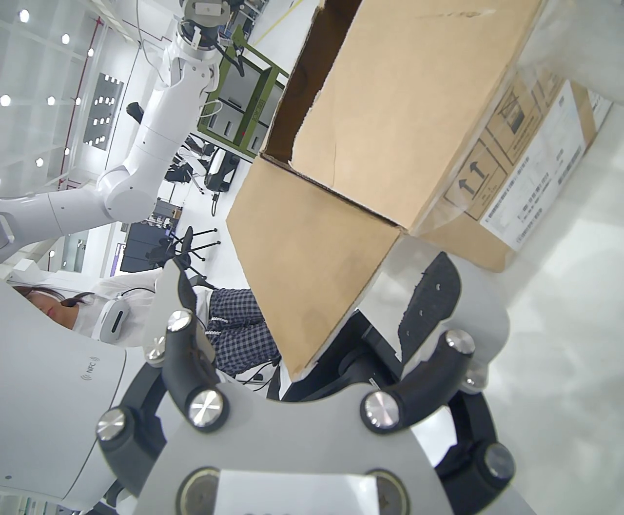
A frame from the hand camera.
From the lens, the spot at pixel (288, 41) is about 2871 millimeters away.
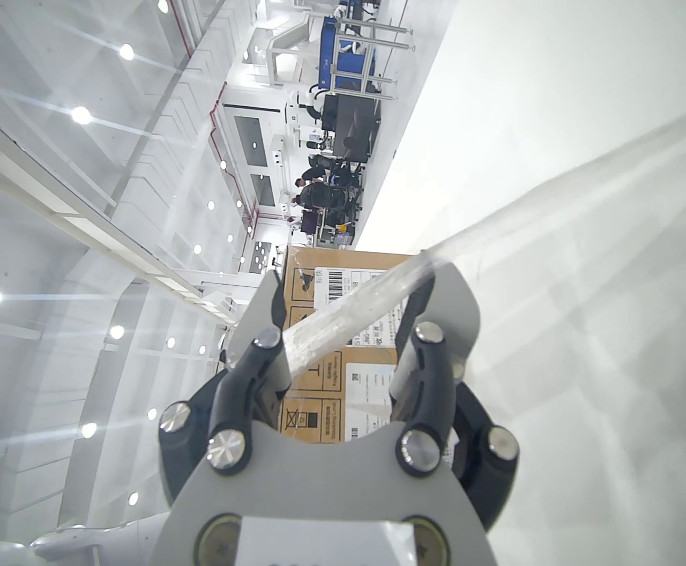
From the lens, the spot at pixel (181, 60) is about 4306 millimeters away.
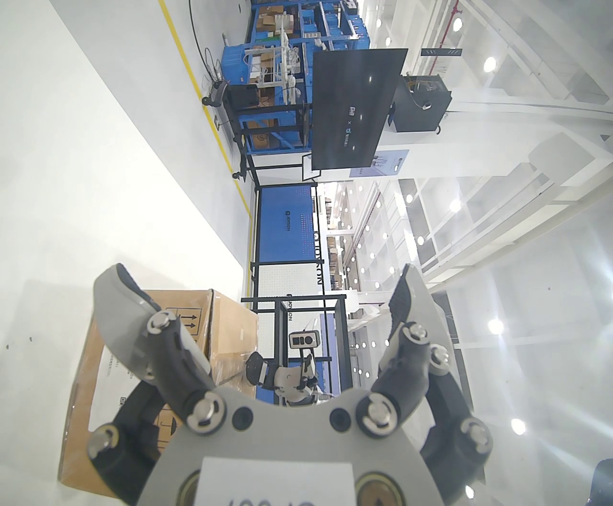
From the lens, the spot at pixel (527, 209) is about 3547 millimeters away.
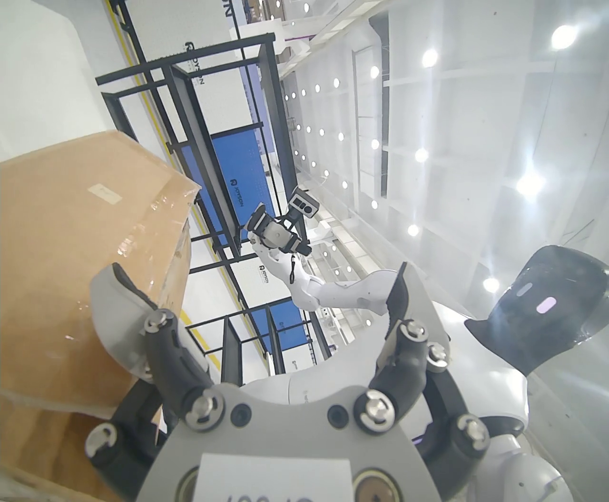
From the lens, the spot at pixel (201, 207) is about 3033 millimeters away.
